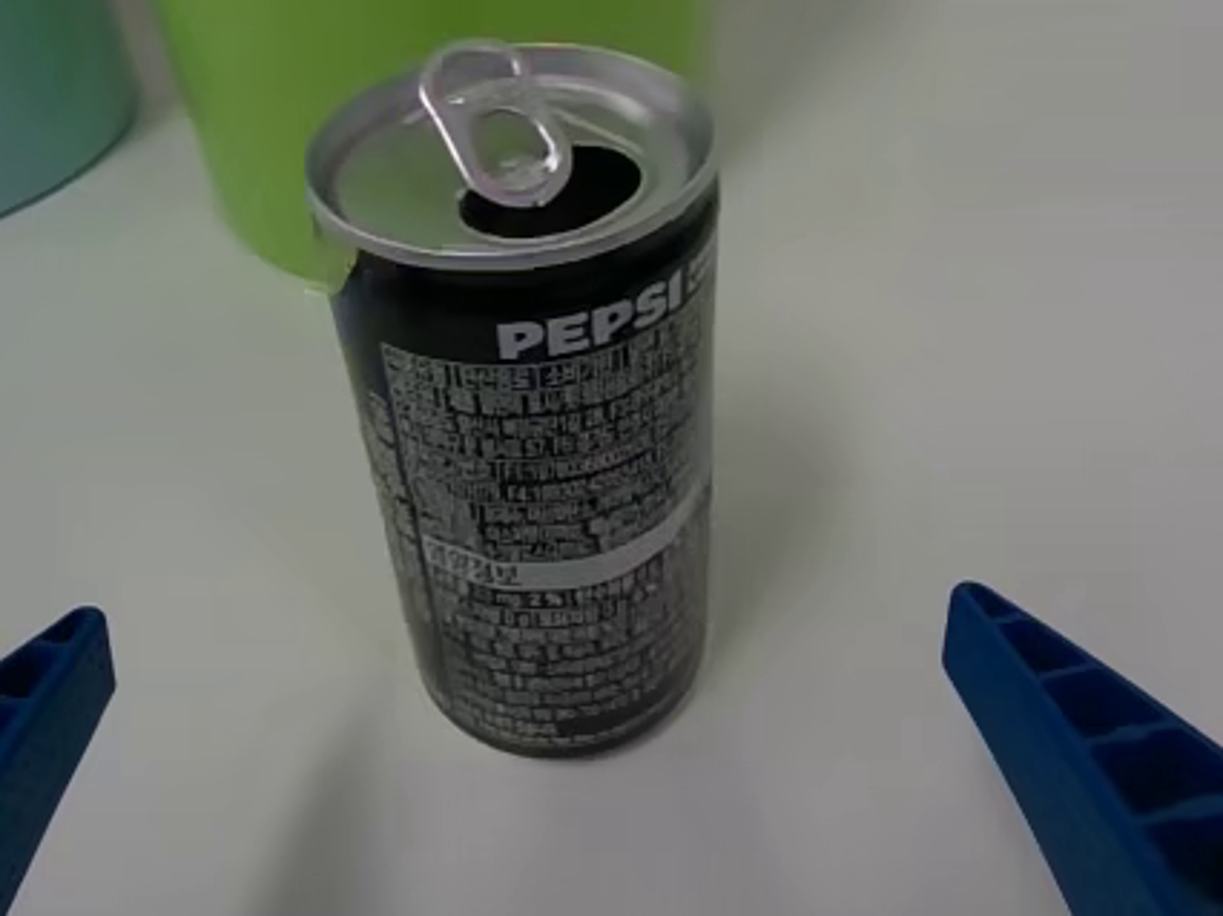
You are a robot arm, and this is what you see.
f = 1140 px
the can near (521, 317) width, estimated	4.7 cm
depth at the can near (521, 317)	12.6 cm
